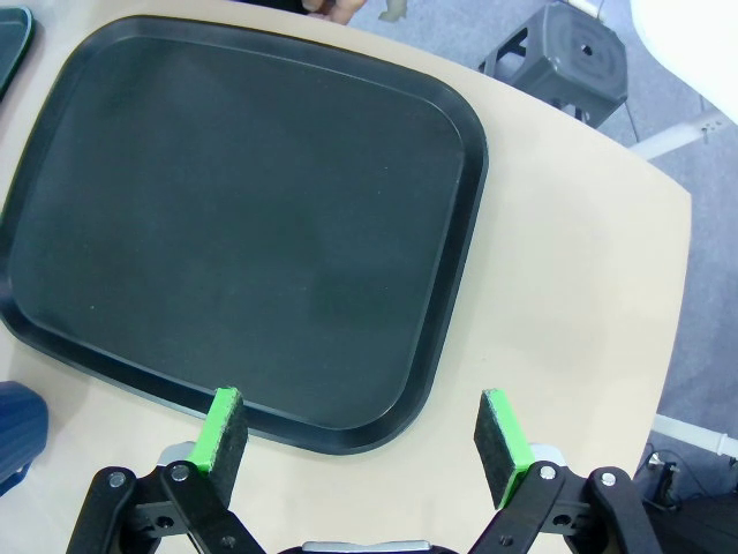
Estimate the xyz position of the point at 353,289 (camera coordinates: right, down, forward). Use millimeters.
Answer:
(-11, 2, 271)

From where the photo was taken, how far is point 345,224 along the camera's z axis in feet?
0.890

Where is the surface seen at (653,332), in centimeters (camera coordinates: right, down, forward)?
(25.0, 4.1, 30.7)

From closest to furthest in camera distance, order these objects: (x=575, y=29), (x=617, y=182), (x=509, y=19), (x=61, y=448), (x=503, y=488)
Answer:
1. (x=503, y=488)
2. (x=61, y=448)
3. (x=617, y=182)
4. (x=575, y=29)
5. (x=509, y=19)

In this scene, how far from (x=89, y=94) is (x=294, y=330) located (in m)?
0.248

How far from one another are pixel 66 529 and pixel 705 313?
6.089 feet

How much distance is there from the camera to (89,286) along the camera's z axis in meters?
0.248

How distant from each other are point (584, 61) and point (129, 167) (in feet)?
3.154

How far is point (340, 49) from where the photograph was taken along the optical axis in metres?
0.264

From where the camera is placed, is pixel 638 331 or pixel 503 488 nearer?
pixel 503 488

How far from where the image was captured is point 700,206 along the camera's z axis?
4.086 ft

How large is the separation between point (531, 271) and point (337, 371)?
156 mm

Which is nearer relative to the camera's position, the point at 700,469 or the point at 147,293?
the point at 147,293

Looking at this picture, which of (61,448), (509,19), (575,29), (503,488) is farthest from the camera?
(509,19)

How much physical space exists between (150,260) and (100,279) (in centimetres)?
4.2

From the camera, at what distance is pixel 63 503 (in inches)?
9.47

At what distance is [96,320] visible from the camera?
0.815ft

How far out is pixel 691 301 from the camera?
123.1cm

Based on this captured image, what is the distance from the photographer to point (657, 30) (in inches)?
12.35

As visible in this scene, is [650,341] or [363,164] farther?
[650,341]

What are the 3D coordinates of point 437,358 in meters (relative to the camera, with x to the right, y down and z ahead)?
(0.044, 0.046, 0.265)

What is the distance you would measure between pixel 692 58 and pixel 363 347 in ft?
1.630

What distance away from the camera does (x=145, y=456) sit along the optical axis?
25.3 centimetres
